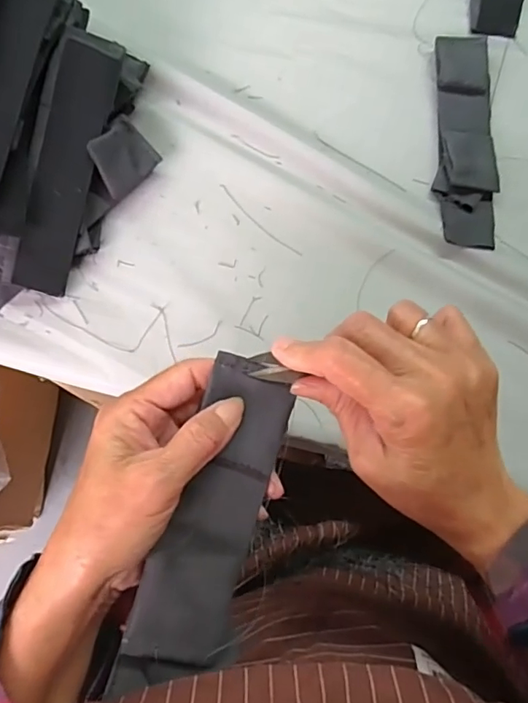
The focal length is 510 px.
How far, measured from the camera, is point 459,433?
0.746 feet

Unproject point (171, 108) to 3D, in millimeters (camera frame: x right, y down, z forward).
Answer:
(-79, -210, 452)

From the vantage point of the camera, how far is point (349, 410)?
249 millimetres

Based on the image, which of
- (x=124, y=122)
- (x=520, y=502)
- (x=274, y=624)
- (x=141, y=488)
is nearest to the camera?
(x=141, y=488)

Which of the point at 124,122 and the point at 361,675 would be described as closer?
the point at 361,675

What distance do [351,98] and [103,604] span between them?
1.408 feet

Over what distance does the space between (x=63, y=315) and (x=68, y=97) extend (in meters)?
0.163

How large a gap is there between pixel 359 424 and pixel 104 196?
0.289m

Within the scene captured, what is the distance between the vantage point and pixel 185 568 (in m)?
0.250

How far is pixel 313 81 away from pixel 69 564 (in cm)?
43.0

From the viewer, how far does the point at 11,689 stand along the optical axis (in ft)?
0.744

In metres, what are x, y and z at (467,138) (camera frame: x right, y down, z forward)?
(0.171, -0.179, 0.425)

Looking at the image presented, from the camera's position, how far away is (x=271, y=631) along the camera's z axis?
0.335 metres

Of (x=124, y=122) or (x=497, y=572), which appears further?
(x=124, y=122)

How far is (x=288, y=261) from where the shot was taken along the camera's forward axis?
415mm

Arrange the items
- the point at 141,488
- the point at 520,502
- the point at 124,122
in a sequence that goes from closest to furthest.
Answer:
1. the point at 141,488
2. the point at 520,502
3. the point at 124,122

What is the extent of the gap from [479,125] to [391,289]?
0.562 ft

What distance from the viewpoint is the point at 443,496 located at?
0.229 m

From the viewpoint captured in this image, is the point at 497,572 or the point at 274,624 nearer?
the point at 497,572

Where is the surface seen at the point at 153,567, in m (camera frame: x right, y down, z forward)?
(-0.053, 0.104, 0.246)

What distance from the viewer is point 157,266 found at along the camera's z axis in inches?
16.27

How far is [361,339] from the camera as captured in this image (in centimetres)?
23.9

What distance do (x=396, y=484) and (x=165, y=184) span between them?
1.034 ft
